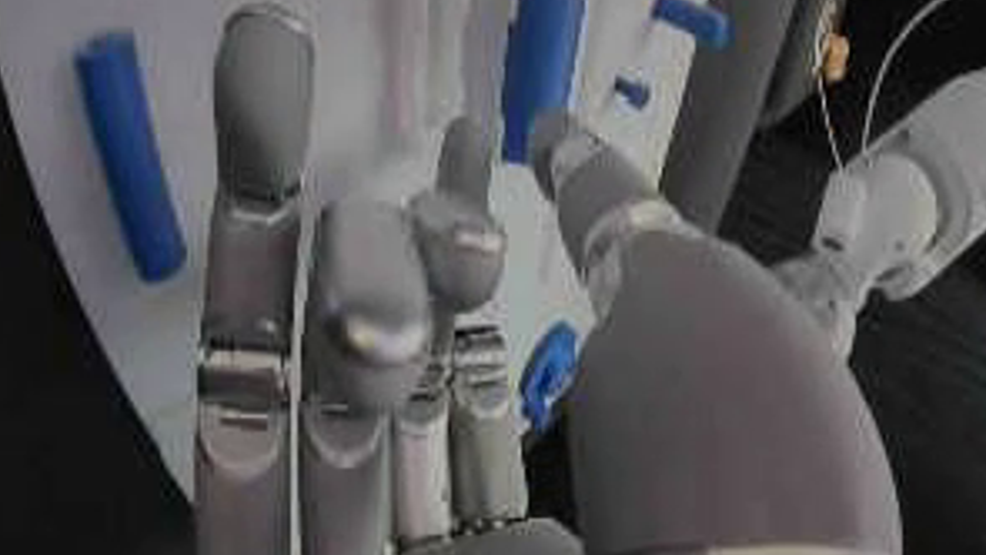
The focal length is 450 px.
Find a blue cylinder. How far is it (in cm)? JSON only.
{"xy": [543, 41], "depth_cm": 15.1}
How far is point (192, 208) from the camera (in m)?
0.11
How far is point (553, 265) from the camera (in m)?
0.29
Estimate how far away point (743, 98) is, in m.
0.55
